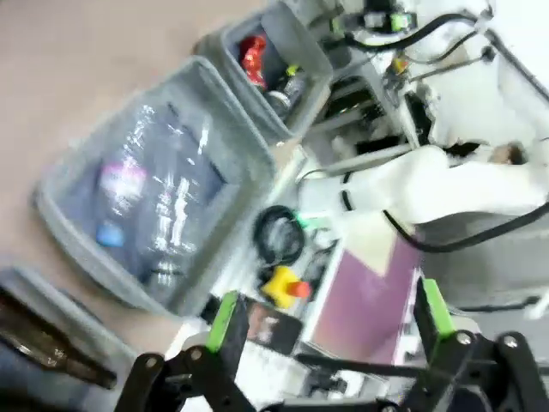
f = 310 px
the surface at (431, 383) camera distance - 2.7in
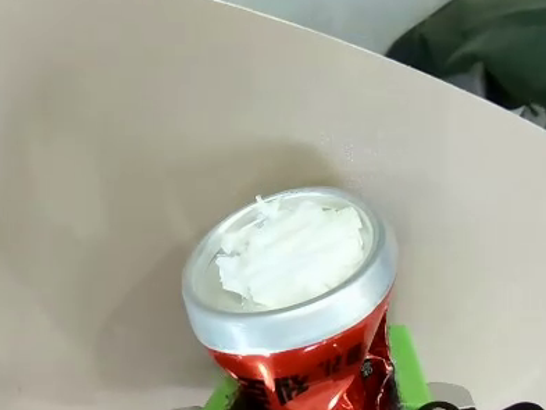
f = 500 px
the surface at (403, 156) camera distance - 5.6in
